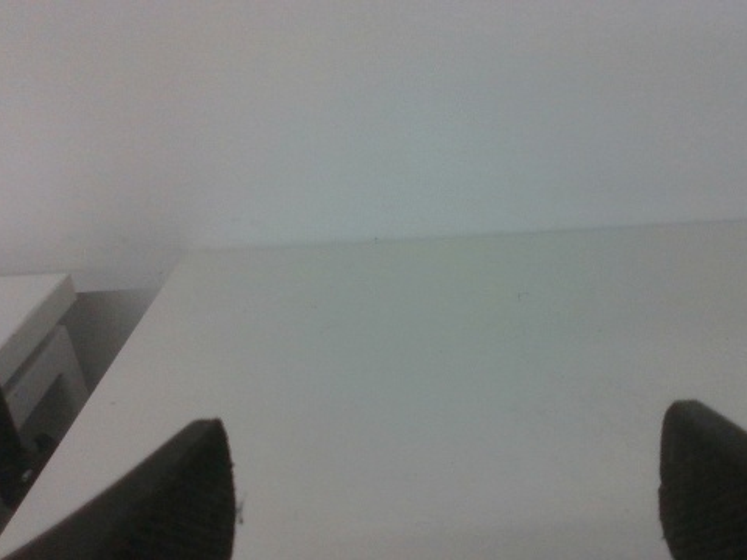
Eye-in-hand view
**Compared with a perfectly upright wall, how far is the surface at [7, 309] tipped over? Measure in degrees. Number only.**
89

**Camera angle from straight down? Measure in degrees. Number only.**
65

